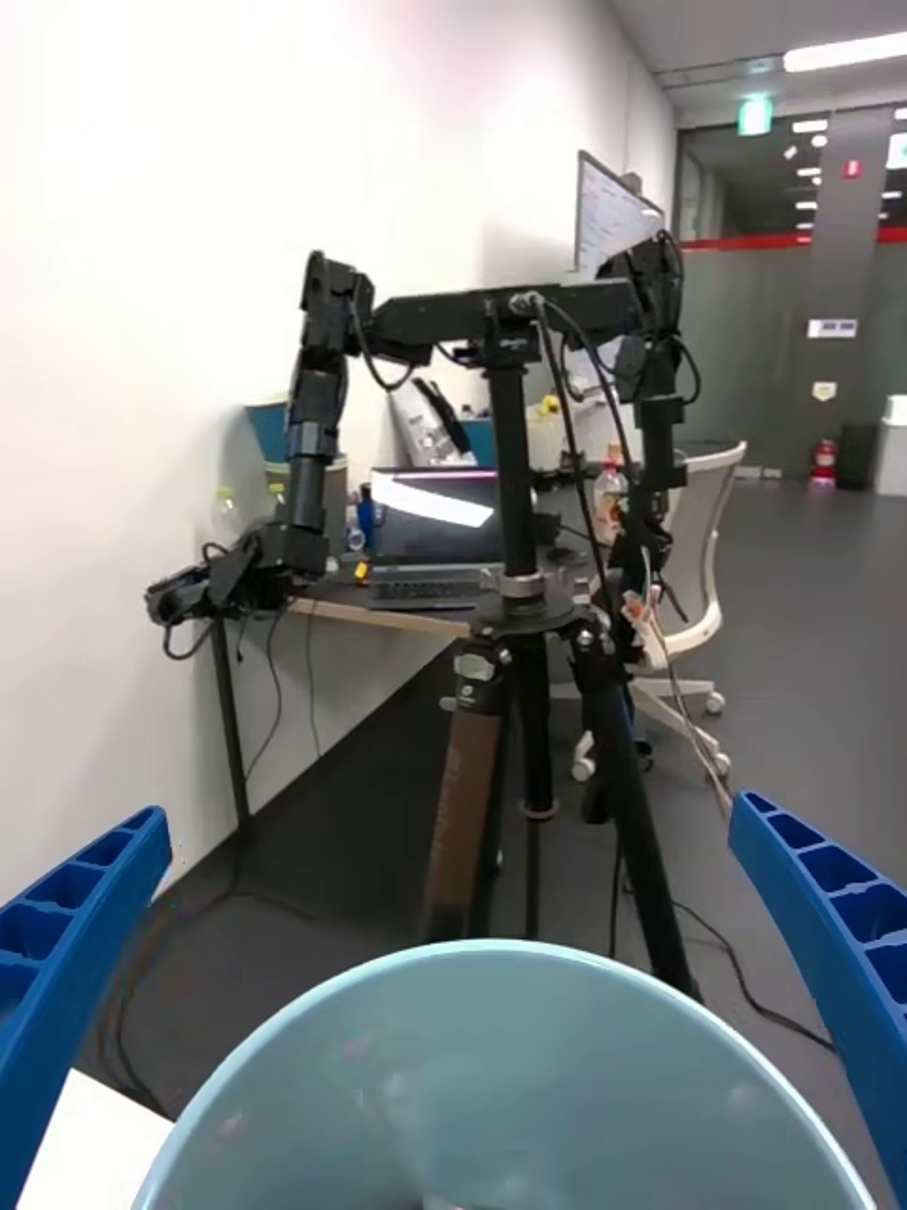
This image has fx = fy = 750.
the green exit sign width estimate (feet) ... 0.8
